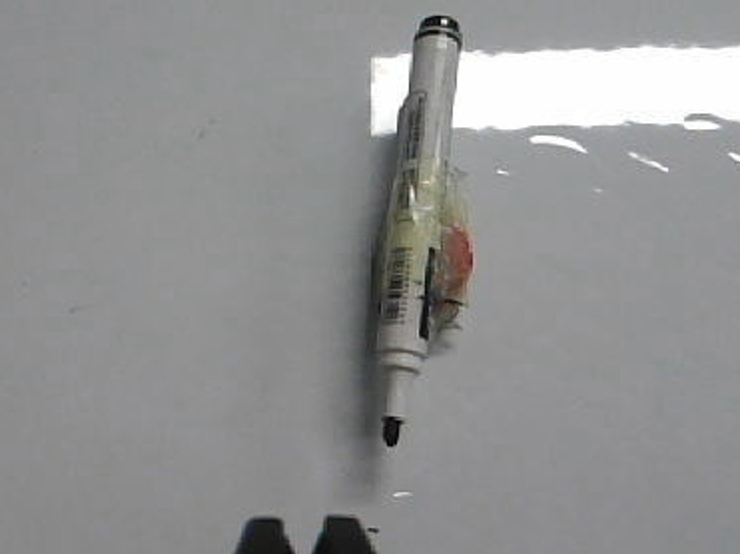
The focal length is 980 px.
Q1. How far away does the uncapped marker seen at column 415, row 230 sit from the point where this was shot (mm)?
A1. Somewhere near 288 mm.

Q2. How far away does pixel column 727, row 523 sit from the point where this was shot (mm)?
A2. Somewhere near 291 mm.

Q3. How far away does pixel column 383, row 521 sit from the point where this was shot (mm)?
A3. Somewhere near 281 mm.

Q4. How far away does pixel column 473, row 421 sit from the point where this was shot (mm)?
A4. Somewhere near 294 mm.

